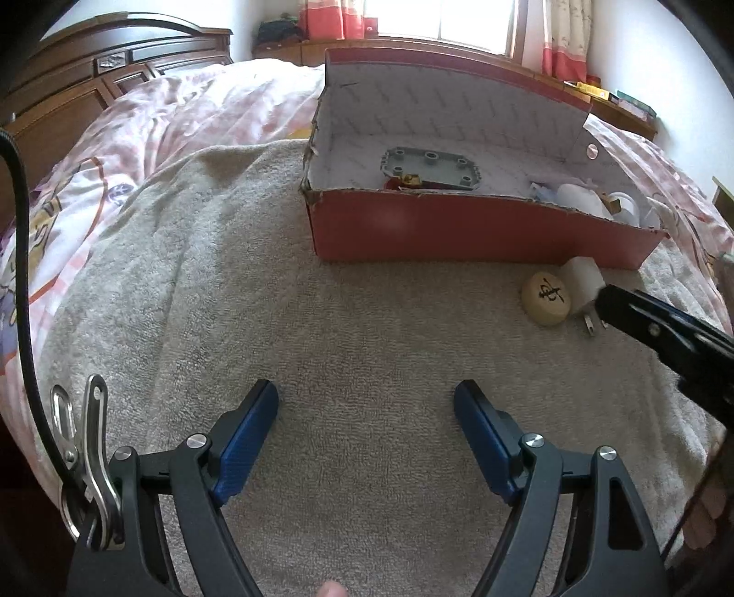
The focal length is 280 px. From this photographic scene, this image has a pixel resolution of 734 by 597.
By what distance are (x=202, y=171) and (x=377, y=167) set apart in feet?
0.52

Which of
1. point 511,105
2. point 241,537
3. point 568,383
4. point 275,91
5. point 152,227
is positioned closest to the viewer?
point 241,537

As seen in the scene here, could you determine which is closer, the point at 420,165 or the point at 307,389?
the point at 307,389

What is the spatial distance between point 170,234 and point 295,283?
0.360 ft

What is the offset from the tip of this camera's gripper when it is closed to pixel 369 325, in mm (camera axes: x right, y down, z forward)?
(1, -27, 4)

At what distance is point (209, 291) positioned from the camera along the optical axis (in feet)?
0.46

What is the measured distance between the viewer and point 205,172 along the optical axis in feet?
0.67

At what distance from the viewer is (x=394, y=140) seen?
0.23 metres

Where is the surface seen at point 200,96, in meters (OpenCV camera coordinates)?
(-0.356, -0.451, 0.392)

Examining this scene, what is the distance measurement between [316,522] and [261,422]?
0.158 ft

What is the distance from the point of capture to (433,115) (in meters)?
0.22

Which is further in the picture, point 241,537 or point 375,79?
point 375,79

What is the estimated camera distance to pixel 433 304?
14.1cm

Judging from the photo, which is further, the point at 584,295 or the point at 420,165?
the point at 420,165

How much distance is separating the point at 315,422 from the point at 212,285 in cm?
9.5

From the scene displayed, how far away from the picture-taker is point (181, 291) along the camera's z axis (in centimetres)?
13.7

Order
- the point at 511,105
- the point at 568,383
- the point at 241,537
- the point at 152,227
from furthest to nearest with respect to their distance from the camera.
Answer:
the point at 511,105 → the point at 152,227 → the point at 568,383 → the point at 241,537

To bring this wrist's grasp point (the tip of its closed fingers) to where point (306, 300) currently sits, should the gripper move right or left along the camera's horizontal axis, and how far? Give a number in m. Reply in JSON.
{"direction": "left", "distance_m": 0.031}

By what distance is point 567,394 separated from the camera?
0.12 metres

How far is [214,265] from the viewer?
15.0cm

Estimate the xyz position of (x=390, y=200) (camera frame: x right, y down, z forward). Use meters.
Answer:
(0.010, -0.047, 0.115)

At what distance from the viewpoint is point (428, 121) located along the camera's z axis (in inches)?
8.77

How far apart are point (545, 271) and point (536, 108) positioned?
0.19 meters

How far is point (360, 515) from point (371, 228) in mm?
127

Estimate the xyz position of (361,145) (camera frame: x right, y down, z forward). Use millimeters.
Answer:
(-5, -144, 220)

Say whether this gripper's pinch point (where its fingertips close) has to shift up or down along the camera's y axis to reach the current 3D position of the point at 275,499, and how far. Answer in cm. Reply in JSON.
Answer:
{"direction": "down", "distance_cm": 4.4}

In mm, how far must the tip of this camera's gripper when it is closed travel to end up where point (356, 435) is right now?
28
